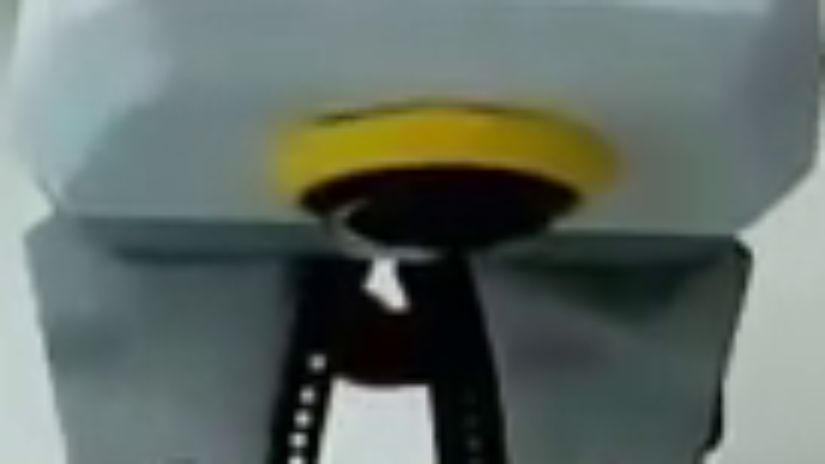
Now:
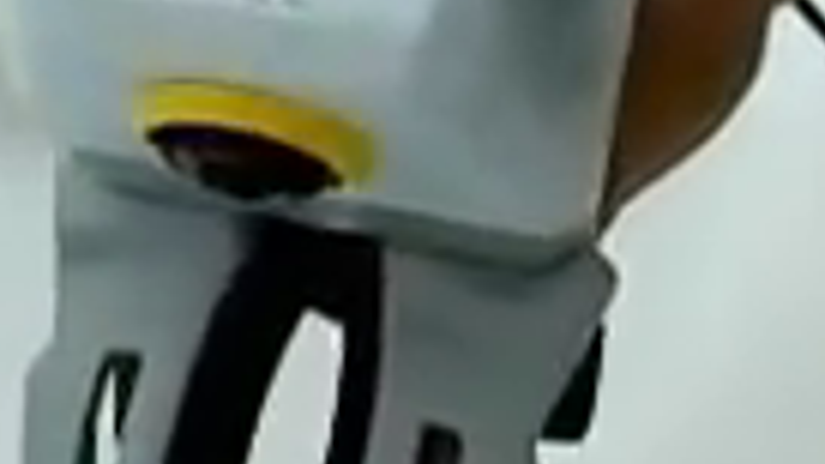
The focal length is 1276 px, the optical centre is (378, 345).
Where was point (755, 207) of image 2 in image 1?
hidden
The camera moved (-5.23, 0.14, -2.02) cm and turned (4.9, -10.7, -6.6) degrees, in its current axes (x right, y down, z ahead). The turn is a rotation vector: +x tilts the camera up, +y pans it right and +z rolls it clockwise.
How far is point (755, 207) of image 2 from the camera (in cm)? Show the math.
Match in image 1: hidden, so can't triangulate
Estimated depth ≈ 58.7 cm
